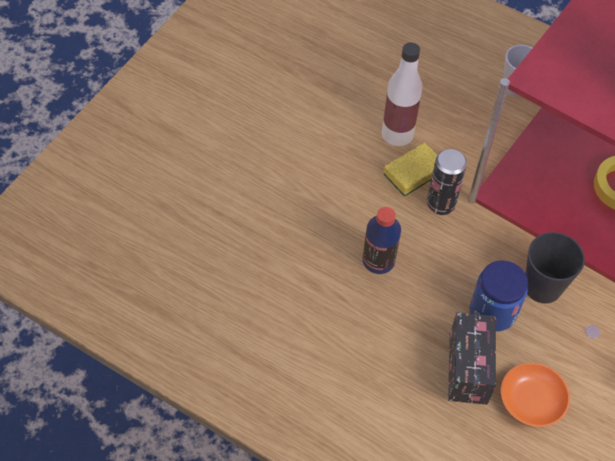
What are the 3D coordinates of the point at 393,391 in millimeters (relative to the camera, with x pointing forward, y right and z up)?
(1702, 137, -258)

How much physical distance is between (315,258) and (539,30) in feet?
2.305

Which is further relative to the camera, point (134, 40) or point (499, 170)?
point (134, 40)

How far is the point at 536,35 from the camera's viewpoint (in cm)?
212.2

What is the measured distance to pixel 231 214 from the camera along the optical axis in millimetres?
1874

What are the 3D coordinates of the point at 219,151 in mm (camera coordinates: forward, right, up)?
(1947, -161, 144)

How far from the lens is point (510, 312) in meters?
1.704

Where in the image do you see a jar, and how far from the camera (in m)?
(500,293), 1.681 m

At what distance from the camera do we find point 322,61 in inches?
81.49

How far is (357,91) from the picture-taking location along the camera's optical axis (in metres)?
2.032

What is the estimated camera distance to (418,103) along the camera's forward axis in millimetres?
1882

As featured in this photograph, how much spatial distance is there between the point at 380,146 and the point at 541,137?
29.8 centimetres

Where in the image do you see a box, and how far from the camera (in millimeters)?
(472, 358), 1653 millimeters

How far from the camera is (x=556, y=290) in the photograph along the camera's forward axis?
174.0cm

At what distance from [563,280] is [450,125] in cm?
42.6

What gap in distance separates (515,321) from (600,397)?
0.592 feet

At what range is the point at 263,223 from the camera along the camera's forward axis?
6.121ft

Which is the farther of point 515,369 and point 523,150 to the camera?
point 523,150

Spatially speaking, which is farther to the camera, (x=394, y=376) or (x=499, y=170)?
(x=499, y=170)
